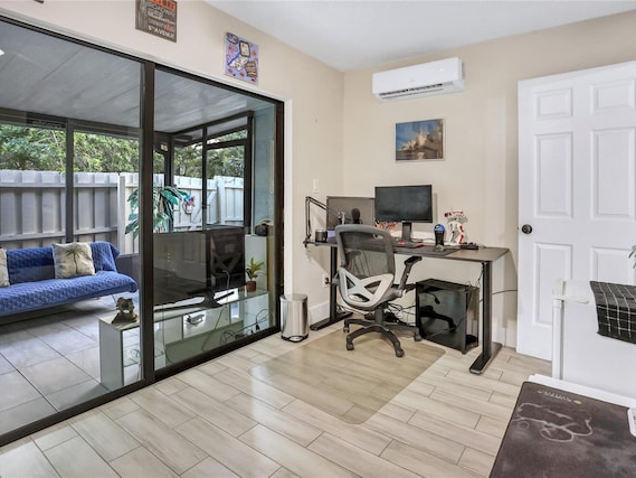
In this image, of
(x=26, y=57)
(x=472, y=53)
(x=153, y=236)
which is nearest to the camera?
(x=26, y=57)

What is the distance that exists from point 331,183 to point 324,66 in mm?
1090

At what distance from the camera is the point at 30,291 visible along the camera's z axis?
6.70 feet

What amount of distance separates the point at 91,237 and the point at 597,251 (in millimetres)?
3207

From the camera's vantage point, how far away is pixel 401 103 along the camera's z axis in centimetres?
354

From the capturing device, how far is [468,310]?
3.02 m

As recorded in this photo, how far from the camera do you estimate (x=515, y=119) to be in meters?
2.97

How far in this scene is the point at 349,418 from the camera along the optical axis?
2.07 m

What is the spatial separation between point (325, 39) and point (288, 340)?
2468mm

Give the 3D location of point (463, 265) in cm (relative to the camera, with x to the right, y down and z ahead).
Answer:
(126, 23, 330)

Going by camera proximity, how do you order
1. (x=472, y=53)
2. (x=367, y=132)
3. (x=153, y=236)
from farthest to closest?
(x=367, y=132)
(x=472, y=53)
(x=153, y=236)

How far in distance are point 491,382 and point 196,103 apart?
2.73 m

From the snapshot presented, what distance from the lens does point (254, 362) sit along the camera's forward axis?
2798 mm

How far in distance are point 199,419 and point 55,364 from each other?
846 mm

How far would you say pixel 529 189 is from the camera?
9.26 feet

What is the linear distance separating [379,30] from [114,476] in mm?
3189

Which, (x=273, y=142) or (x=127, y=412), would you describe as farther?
(x=273, y=142)

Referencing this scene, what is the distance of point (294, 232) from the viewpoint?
341 centimetres

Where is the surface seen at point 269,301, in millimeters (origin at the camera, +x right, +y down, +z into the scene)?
(-419, 550, 3408)

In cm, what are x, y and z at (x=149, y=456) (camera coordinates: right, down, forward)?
(-77, 99, 178)

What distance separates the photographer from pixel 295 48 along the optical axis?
10.8 feet
